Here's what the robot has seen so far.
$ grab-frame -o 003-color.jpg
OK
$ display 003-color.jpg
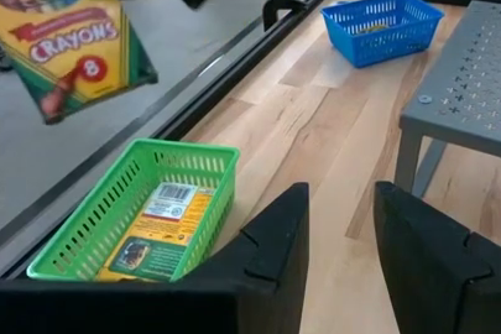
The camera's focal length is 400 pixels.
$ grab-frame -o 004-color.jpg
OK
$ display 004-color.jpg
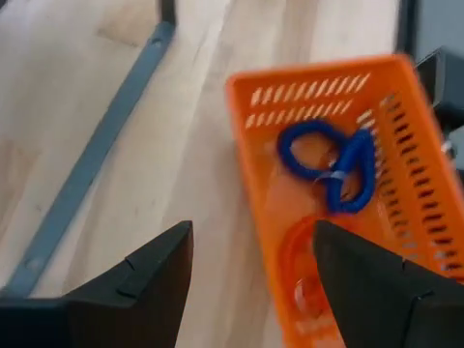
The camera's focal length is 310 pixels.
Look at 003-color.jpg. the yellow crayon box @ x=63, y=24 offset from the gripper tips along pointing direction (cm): 16
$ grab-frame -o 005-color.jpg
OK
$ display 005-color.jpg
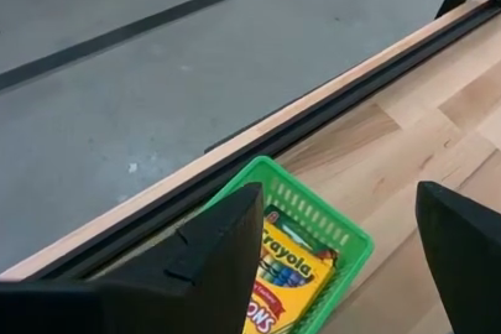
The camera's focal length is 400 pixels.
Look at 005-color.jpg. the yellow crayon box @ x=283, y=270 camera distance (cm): 29
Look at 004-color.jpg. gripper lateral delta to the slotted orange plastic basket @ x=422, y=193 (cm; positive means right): +11
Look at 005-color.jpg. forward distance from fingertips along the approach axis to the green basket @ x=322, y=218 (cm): 17
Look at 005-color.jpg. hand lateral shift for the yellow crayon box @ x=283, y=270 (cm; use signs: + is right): -3
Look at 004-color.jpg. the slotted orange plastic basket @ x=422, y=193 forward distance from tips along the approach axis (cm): 8
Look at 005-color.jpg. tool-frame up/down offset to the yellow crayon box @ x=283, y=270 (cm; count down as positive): +14
